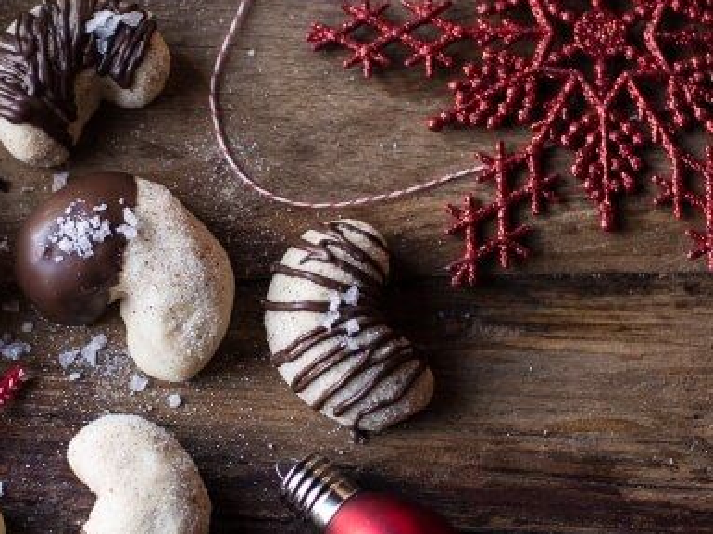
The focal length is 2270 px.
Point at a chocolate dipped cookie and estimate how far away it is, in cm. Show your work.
Pixel: (130, 269)
Edges: (36, 208), (225, 332)
Apparent size = sqrt((225 - 36)**2 + (332 - 208)**2) = 226 px
Physical size ~ 6.9 cm
Distance = focal length * physical size / apparent size = 2270 * 6.9 / 226 = 69.3 cm
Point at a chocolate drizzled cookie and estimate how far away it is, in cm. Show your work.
Pixel: (343, 330)
Edges: (306, 230), (378, 431)
Apparent size = sqrt((378 - 306)**2 + (431 - 230)**2) = 214 px
Physical size ~ 6.5 cm
Distance = focal length * physical size / apparent size = 2270 * 6.5 / 214 = 68.9 cm
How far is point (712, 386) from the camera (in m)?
0.702
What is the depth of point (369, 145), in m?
0.726
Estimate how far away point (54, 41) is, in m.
0.700
